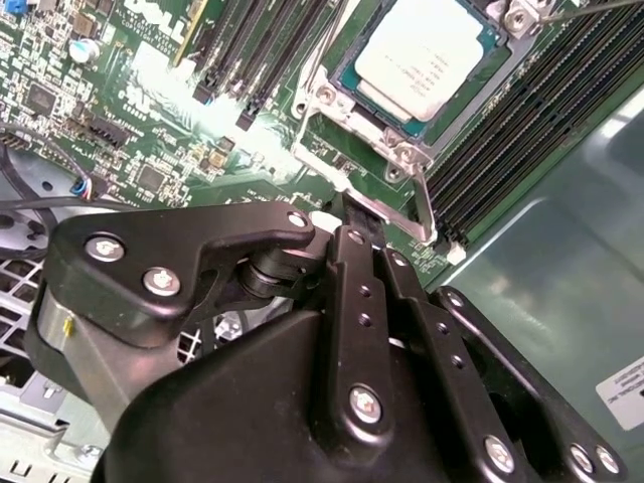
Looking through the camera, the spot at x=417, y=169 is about 197 millimetres away.
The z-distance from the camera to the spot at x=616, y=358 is 132 millimetres.
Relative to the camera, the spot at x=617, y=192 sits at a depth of 165 millimetres.
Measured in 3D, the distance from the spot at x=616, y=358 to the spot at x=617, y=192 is 73 millimetres.
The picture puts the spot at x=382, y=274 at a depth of 120 millimetres.
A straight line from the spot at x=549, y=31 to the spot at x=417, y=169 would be 79 millimetres long.
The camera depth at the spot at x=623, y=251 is 150 millimetres.
